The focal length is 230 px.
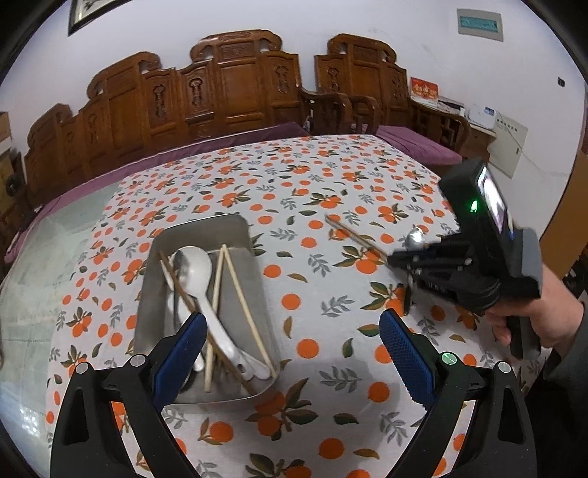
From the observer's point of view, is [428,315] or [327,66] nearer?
[428,315]

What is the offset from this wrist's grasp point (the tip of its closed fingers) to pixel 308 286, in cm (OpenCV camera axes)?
(1.7, 0.7, 12.7)

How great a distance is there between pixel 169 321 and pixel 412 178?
0.55 m

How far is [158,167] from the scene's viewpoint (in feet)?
1.81

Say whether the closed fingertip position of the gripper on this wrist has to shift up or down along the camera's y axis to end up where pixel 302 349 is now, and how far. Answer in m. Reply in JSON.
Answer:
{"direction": "down", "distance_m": 0.061}

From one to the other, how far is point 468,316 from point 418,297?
78 millimetres

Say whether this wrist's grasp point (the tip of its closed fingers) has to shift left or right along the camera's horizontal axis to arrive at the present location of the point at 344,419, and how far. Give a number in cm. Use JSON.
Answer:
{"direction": "right", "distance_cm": 4.4}

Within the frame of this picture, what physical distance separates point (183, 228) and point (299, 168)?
0.31 metres

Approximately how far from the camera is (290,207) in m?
0.37

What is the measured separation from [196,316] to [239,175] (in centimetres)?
41.1

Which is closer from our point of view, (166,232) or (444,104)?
(166,232)

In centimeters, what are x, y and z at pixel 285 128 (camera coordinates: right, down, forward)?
(-4.2, -65.4, 109.2)

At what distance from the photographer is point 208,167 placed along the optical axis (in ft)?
1.68

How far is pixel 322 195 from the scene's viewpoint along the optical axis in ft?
1.29

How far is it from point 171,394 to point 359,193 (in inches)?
16.09

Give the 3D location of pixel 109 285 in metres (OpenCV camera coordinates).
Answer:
(-0.277, 0.053, 0.253)

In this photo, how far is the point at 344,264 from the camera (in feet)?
0.92

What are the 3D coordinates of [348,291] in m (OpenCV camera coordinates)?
(0.063, 0.047, 0.250)

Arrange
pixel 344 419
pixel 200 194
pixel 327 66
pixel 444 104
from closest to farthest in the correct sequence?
pixel 344 419 → pixel 200 194 → pixel 327 66 → pixel 444 104

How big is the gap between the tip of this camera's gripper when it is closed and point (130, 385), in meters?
0.10

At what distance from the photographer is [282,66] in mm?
978

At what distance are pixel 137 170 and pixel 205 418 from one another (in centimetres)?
113.3

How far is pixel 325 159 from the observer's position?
0.52 metres

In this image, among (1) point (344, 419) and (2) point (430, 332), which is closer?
(1) point (344, 419)

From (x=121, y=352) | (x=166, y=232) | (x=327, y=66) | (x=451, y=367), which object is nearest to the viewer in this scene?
(x=451, y=367)

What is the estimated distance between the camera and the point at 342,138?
0.65m

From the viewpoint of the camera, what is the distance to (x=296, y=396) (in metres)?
0.17
